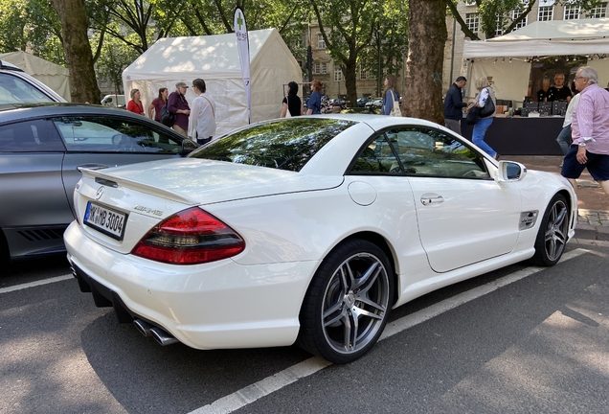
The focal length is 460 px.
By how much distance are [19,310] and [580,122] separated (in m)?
5.71

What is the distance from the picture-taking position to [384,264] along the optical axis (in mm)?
2764

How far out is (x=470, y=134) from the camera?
10523 millimetres

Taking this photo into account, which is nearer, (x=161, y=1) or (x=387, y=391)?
(x=387, y=391)

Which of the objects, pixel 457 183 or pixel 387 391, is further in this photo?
pixel 457 183

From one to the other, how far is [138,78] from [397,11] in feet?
57.8

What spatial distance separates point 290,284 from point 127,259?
0.84m

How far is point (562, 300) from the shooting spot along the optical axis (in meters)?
3.62

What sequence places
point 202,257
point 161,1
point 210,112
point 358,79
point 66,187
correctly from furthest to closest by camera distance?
1. point 358,79
2. point 161,1
3. point 210,112
4. point 66,187
5. point 202,257

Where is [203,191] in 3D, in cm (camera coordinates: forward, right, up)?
(227, -50, 8)

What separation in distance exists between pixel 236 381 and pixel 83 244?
3.93ft

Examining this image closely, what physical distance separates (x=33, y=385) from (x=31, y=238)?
175 centimetres

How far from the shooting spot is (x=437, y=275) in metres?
3.15

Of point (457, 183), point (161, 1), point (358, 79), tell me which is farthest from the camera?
point (358, 79)

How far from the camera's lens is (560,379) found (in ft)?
8.32

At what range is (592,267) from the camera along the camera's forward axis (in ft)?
14.3

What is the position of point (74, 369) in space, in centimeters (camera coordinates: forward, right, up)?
(261, -132, -93)

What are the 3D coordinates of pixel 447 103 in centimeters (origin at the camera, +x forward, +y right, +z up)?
(948, 298, 217)

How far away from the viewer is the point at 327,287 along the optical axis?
248cm

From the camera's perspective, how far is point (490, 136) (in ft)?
34.7

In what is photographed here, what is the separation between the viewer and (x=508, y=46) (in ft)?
36.3

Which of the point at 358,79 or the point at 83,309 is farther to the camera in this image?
the point at 358,79

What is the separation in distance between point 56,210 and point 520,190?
3.91m
